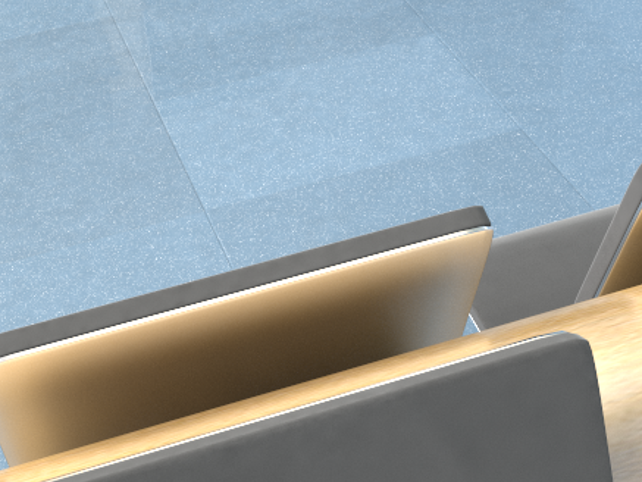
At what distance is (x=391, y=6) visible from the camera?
136 inches

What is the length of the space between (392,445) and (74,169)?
79.9 inches

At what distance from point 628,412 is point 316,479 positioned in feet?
1.06

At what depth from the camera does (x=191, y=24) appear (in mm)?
3456

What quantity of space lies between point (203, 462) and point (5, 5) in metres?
2.87

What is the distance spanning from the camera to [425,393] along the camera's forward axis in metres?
1.04

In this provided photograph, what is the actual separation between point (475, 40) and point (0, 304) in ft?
4.54

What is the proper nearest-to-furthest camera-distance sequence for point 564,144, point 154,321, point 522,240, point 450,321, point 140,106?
1. point 154,321
2. point 450,321
3. point 522,240
4. point 564,144
5. point 140,106

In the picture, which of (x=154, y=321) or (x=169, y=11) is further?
(x=169, y=11)

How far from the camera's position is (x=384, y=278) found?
48.1 inches

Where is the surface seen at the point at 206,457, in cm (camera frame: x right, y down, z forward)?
(-9, 17, 100)

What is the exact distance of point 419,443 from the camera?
104cm

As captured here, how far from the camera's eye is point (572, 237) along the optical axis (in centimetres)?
195

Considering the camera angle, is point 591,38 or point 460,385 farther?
point 591,38

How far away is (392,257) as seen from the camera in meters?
1.19

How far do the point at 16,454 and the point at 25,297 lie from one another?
1.35 m

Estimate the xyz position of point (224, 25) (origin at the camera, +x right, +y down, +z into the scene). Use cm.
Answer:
(-26, -57, 343)

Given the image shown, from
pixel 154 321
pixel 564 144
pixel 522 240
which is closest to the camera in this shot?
pixel 154 321

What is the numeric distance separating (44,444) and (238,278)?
0.93 feet

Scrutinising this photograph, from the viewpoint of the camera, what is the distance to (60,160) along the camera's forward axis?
298cm

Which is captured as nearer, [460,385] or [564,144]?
[460,385]

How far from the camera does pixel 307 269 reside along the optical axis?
3.85ft

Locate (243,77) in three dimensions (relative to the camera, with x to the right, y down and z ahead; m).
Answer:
(-0.19, -0.40, 3.21)
